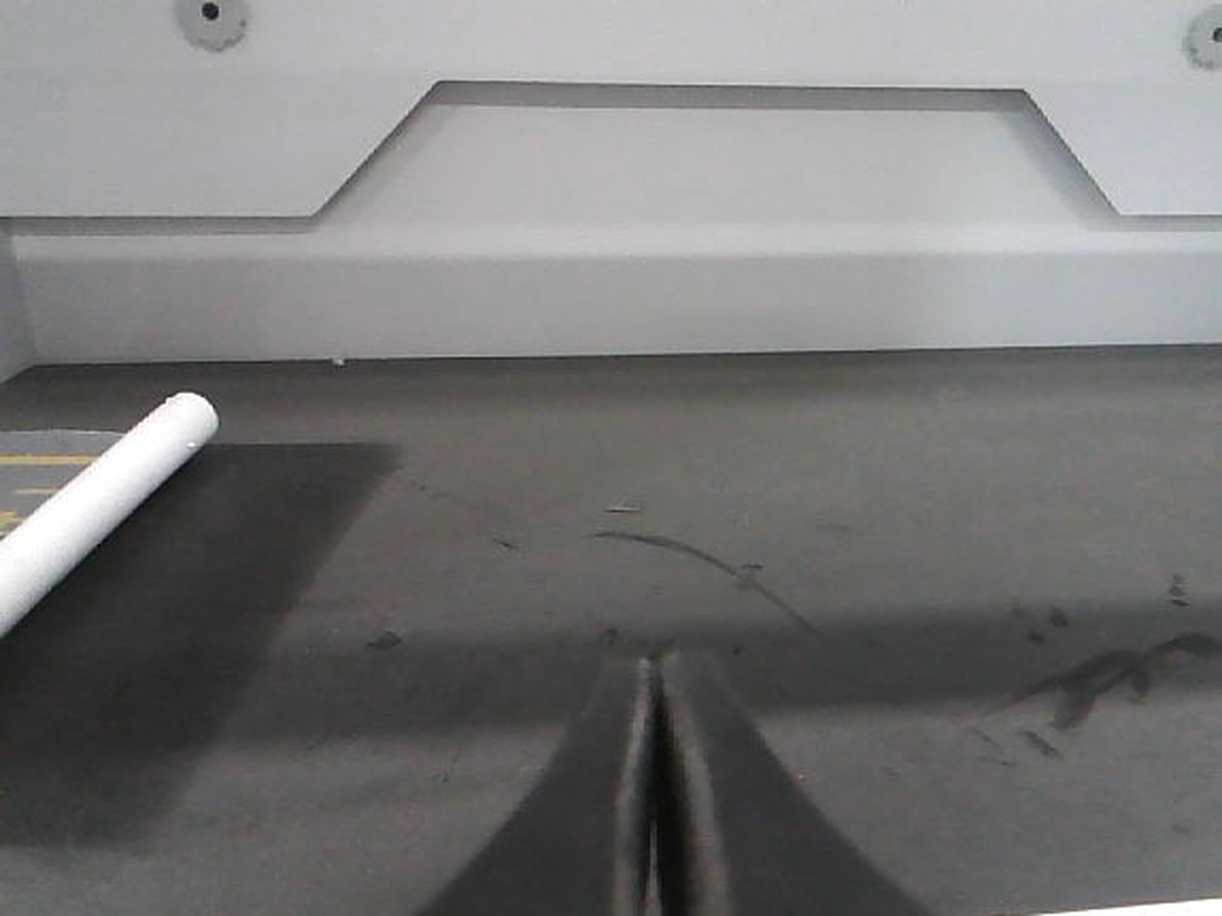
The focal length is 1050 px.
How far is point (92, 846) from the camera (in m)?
0.36
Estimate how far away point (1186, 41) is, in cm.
93.9
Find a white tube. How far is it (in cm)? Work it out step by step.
Pixel: (92, 504)
Edge pixels: (70, 483), (112, 528)
Size in pixels = sqrt((112 - 70)**2 + (528 - 483)**2) = 62 px
Physical size ~ 3.2 cm
Distance from the camera = focal length * physical size / size in pixels = 1050 * 3.2 / 62 = 54.2 cm
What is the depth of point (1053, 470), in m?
0.72
